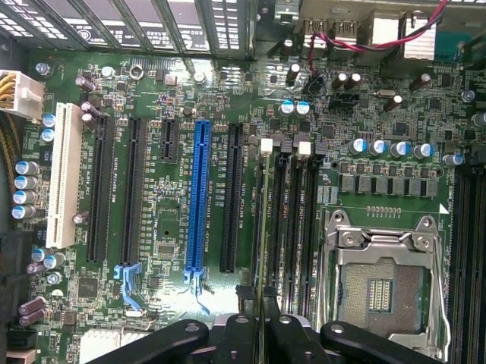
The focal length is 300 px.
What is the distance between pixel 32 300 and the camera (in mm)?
186

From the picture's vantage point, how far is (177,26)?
157 mm

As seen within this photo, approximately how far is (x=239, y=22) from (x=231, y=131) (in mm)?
59

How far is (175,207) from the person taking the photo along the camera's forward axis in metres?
0.187

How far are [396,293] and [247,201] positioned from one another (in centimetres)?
10.9

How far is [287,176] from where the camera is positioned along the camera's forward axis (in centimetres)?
18.6

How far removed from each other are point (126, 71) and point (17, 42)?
67 millimetres

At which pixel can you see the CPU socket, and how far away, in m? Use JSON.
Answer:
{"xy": [379, 284], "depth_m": 0.183}

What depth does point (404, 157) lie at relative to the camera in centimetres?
18.7

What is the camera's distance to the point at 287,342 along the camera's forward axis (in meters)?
0.086

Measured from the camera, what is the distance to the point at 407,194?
7.21 inches

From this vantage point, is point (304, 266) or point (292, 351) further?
point (304, 266)

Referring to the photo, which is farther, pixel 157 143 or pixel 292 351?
pixel 157 143

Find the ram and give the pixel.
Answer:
[261,228]

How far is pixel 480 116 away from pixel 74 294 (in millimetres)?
278

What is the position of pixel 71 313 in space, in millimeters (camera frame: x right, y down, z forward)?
(-107, 80, 185)

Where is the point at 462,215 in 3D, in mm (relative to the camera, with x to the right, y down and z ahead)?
(138, 19, 186)

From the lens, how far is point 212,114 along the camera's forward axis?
0.188 m

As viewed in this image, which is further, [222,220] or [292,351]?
[222,220]
